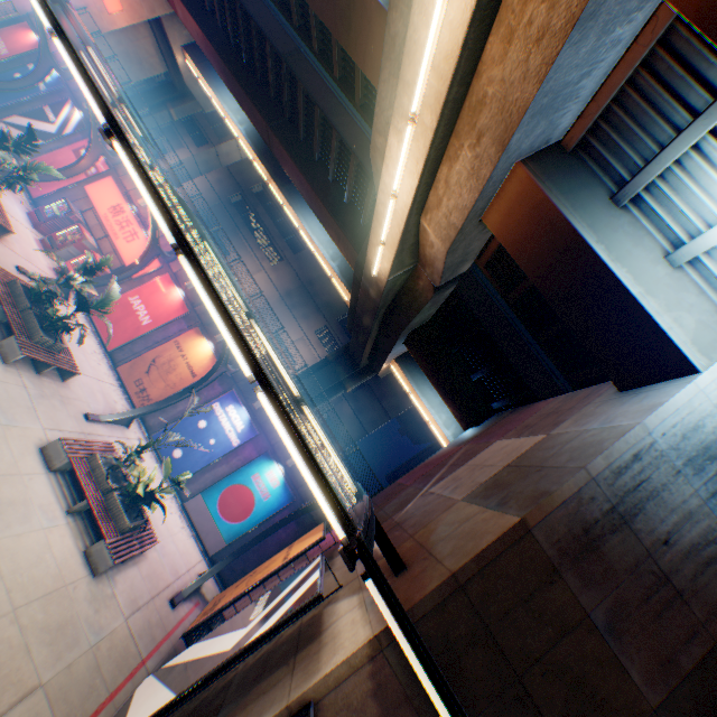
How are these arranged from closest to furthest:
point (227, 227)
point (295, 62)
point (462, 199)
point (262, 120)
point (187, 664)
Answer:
point (187, 664) < point (462, 199) < point (295, 62) < point (262, 120) < point (227, 227)

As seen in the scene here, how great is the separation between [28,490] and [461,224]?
13.2m

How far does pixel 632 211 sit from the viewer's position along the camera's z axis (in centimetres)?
811

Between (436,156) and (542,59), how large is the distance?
3154mm

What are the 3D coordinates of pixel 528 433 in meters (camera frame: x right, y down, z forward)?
(5.14, 2.26, 10.85)

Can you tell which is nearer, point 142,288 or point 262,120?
point 142,288

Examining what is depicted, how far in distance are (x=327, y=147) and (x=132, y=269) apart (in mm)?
12255

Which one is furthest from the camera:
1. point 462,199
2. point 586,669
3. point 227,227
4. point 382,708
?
point 227,227

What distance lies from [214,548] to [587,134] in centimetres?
1950

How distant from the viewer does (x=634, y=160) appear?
24.8 feet

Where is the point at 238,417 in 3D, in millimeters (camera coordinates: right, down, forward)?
(-5921, 2892, 17625)

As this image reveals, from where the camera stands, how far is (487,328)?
1558cm

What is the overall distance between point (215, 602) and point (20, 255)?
16.3 meters

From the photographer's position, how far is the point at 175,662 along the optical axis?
23.7 feet

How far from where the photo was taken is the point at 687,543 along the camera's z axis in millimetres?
6180

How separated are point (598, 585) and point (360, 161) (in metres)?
18.1

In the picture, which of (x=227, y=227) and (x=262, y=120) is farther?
(x=227, y=227)

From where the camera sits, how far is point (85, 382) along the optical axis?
14.7 m

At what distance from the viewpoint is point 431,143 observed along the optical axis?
27.3 ft

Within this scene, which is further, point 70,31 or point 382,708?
point 70,31

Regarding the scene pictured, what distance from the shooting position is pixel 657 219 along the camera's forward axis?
7891 millimetres

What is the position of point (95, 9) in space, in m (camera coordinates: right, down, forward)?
(-18.53, -24.61, 25.28)

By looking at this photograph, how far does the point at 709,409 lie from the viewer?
6.91 m
